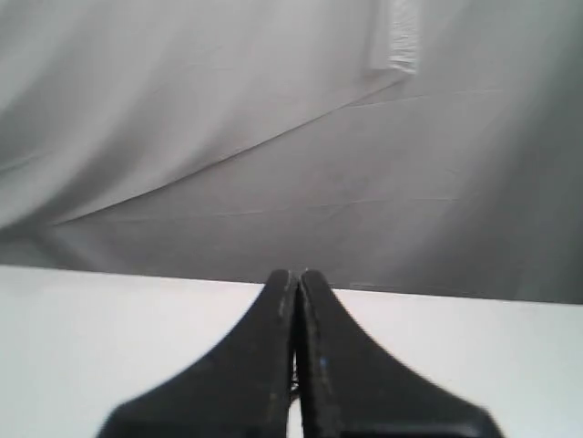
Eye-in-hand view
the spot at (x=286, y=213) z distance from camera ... 110.5 centimeters
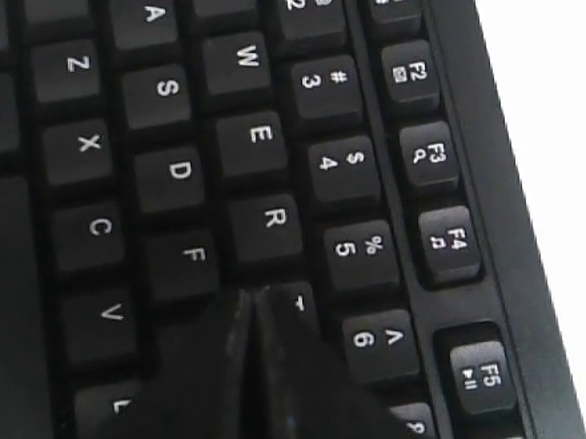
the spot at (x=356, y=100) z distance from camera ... 14.6 centimeters
